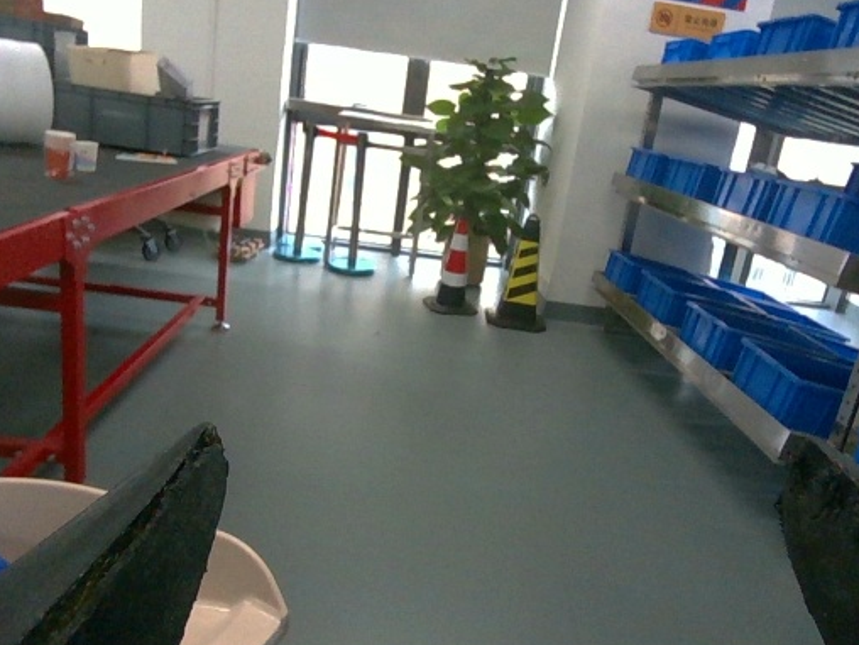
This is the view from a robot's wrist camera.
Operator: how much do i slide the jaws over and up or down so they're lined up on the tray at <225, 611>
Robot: left 4.3 inches / down 8.1 inches
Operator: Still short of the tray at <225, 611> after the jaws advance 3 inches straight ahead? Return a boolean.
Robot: true
